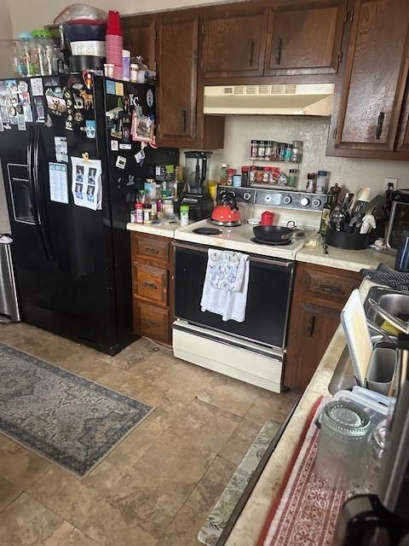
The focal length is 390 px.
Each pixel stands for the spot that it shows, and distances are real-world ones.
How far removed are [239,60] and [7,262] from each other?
2.25 m

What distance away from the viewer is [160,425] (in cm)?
215

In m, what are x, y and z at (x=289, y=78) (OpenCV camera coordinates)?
(0.47, -1.08, 2.14)

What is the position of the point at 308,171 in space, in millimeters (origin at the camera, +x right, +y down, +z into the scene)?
(691, -680, 2580)

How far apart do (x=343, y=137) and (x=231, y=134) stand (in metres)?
0.91

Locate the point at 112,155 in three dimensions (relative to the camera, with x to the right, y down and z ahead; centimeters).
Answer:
(-57, -72, 238)

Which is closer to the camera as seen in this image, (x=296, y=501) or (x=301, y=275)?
(x=296, y=501)

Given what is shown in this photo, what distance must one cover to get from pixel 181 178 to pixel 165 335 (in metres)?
1.20

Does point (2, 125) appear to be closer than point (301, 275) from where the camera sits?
No

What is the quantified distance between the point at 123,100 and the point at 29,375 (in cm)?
186

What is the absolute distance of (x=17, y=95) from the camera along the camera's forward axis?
251cm

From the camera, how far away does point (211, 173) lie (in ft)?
9.64

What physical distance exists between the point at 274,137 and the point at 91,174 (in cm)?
124

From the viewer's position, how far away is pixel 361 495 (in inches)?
19.3

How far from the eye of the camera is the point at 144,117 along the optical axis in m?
2.54

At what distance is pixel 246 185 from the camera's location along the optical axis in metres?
2.76

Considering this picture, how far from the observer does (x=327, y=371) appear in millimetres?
1079

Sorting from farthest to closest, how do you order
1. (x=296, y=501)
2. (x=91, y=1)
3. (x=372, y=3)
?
1. (x=91, y=1)
2. (x=372, y=3)
3. (x=296, y=501)

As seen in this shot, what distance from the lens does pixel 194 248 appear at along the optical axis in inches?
94.4

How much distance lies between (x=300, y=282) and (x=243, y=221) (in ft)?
2.64

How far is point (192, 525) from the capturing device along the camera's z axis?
5.27 ft

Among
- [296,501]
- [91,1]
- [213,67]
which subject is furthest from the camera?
[91,1]

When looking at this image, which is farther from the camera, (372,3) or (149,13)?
(149,13)
